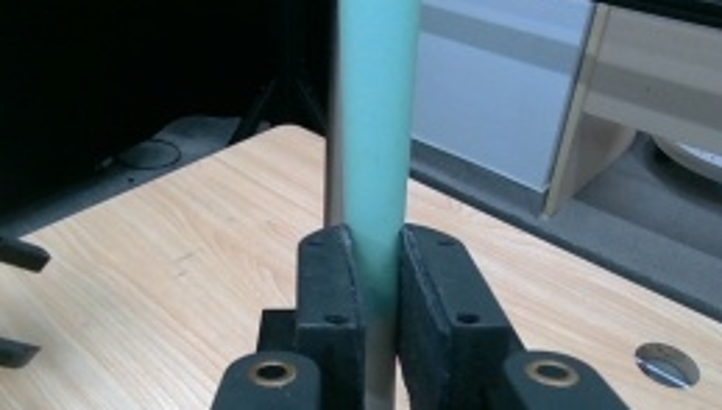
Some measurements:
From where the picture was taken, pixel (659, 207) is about 188.5 cm away.
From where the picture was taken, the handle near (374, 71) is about 8.7 cm away.
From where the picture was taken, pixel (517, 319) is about 55.0 cm away.
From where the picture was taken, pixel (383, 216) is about 9.7 cm away.
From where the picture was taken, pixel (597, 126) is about 181.7 cm away.
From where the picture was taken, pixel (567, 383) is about 6.8 cm away.
